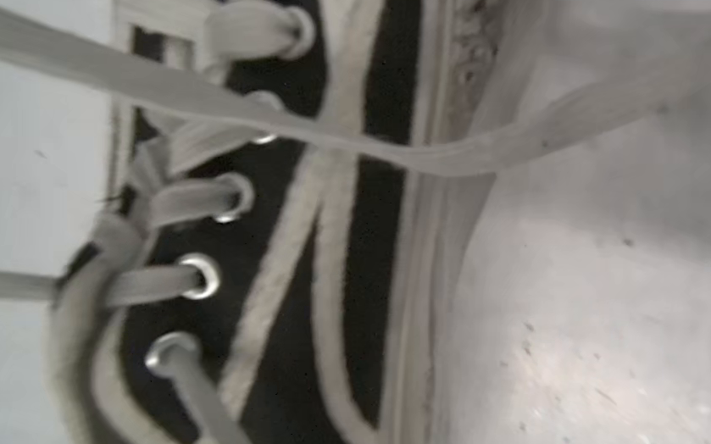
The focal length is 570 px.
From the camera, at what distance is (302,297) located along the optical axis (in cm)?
13.2

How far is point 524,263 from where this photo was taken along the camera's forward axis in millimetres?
142

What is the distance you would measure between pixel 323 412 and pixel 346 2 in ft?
0.280

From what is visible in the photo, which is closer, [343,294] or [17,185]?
[343,294]

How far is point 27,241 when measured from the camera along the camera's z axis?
27.3 centimetres

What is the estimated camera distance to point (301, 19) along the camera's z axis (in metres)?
0.127

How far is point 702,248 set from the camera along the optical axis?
0.385 ft

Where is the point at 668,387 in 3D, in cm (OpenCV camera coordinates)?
(7.5, 3.7, 12.8)

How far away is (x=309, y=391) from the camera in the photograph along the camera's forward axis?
0.441 feet

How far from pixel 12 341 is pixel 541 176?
0.282m

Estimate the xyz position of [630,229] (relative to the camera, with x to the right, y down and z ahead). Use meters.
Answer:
(0.064, 0.002, 0.125)

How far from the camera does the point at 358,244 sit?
5.04 inches

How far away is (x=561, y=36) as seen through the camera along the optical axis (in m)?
0.124

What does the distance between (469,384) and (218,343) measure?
0.070 metres

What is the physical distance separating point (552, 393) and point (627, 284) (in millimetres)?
36

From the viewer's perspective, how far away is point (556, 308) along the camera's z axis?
0.457 feet

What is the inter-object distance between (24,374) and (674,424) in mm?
302

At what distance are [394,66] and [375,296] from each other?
1.89 inches

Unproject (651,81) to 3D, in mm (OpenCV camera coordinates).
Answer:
(63, -28, 116)

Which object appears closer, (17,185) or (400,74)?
(400,74)
